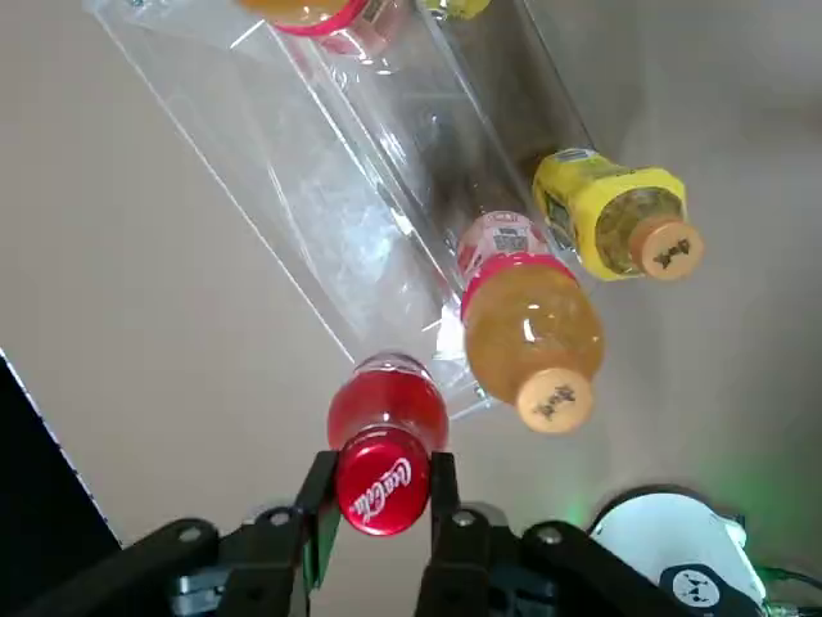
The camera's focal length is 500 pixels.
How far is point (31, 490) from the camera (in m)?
0.591
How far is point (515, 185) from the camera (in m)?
0.443
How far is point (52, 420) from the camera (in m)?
0.586
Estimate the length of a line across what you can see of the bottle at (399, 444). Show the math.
True span ≈ 4.1 cm
Endpoints: (329, 444), (445, 444)
Span in pixels = 445 - 329 = 116 px
